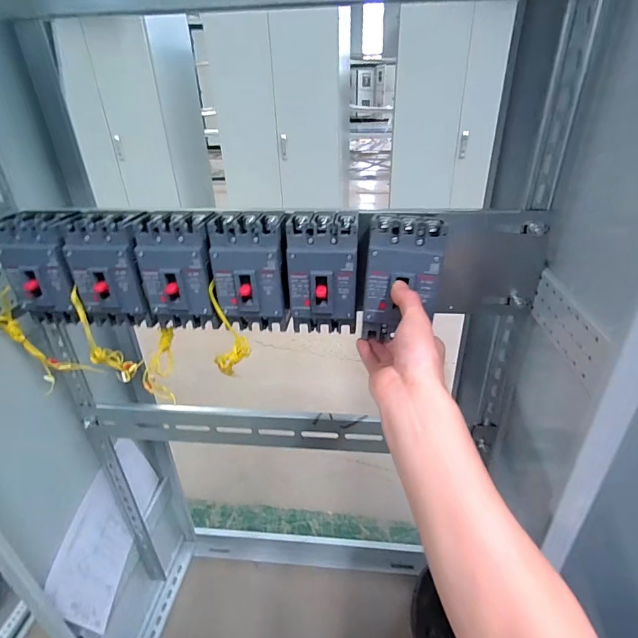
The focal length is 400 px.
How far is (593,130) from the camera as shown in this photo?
419mm

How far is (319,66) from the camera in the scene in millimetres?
2183

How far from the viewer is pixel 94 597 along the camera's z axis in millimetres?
698

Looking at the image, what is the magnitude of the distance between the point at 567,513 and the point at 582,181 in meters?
0.344

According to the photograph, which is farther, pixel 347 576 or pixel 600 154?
pixel 347 576

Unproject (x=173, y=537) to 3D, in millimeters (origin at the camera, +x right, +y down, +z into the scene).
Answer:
(-364, 551, 1002)

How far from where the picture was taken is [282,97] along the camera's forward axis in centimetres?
229.4

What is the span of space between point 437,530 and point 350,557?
0.821m

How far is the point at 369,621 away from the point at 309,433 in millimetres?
618

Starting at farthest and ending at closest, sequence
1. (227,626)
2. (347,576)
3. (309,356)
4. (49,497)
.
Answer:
(309,356), (347,576), (227,626), (49,497)

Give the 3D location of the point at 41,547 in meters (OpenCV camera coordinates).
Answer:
(-0.418, 0.346, 0.605)

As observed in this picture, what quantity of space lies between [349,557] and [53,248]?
928 mm

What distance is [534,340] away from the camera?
50.3 cm

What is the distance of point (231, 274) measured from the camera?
445mm

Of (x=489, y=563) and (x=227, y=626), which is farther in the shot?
(x=227, y=626)

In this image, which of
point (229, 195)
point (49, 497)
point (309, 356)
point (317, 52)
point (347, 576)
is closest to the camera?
point (49, 497)

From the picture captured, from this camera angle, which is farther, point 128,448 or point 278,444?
point 128,448

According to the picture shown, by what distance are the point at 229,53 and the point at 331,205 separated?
0.969 metres

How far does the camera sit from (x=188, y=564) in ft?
3.330

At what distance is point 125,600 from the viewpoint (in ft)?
2.605

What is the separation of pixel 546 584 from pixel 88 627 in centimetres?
77.1

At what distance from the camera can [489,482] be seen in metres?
0.292

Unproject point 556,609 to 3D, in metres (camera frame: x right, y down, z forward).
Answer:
(0.157, 0.191, 0.254)
